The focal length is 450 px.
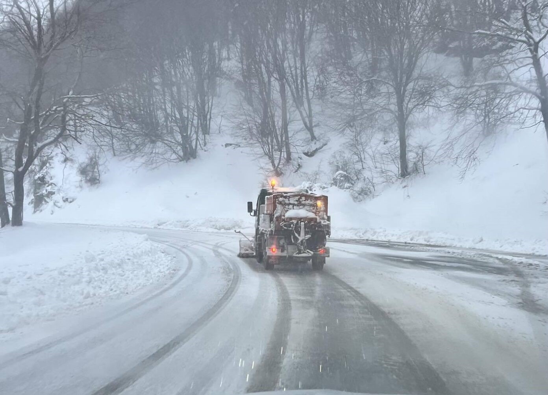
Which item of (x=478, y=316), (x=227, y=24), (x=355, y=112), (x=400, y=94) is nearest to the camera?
(x=478, y=316)

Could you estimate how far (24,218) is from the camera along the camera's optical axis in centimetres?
4312

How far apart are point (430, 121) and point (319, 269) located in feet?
83.6

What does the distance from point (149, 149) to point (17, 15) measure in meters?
26.4

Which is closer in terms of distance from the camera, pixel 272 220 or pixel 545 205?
pixel 272 220

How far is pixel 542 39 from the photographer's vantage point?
16609 millimetres

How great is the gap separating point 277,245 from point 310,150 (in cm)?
2724

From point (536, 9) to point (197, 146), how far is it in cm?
3127

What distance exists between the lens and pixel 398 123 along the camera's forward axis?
2959 centimetres

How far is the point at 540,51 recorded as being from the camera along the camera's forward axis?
2883cm

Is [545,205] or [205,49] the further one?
[205,49]

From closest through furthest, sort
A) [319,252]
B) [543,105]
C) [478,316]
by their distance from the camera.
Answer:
[478,316]
[319,252]
[543,105]

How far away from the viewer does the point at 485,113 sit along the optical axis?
18.2 m

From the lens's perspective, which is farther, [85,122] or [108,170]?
[108,170]

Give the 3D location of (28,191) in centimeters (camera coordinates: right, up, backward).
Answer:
(-2684, 67, -4938)

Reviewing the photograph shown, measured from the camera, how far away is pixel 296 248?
1194 centimetres

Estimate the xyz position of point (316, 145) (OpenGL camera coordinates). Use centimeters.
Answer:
(365, 450, -3891)

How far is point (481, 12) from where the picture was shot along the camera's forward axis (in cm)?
1733

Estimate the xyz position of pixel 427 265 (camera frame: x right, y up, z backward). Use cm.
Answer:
(426, -188, -1248)

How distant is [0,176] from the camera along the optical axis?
2361cm

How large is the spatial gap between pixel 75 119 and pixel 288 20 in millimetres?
23269

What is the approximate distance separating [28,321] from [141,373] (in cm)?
305

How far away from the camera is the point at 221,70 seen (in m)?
45.3
